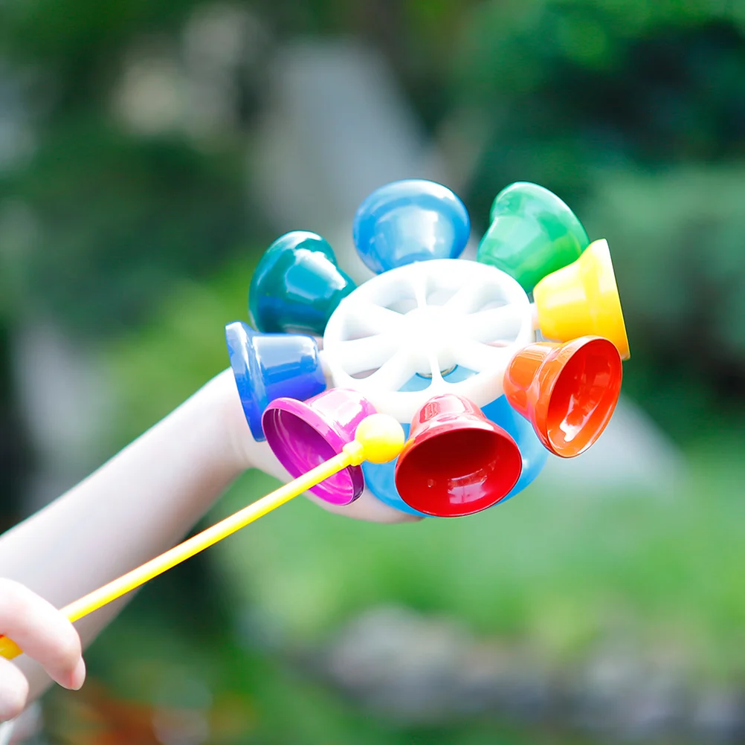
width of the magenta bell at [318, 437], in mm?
55 millimeters.
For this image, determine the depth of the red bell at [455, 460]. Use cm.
55.7 centimeters.
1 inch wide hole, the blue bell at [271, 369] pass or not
No.
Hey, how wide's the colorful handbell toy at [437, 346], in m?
0.188 meters.
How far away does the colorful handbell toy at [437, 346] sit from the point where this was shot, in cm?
59.3 centimeters.
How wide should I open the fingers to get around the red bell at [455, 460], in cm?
5.6 centimeters.
